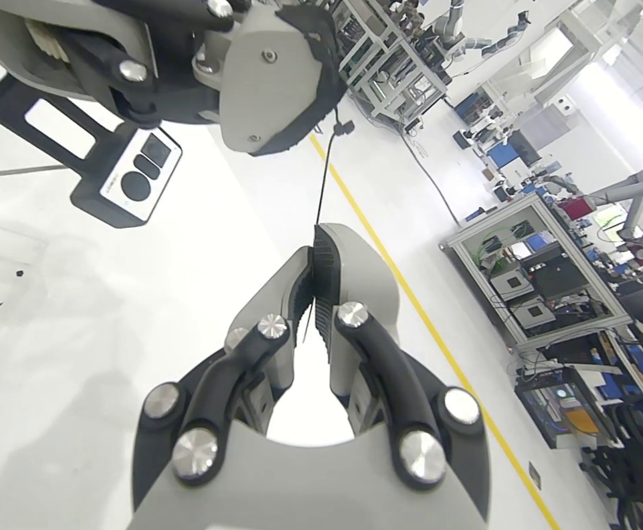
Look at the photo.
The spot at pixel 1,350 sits 225 mm from the camera.
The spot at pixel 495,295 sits 2863 mm from the camera.
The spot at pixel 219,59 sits 98 mm from the camera.
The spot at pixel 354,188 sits 2362 mm from the camera.
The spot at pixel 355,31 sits 3363 mm from the camera.
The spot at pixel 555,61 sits 4770 mm from the camera.
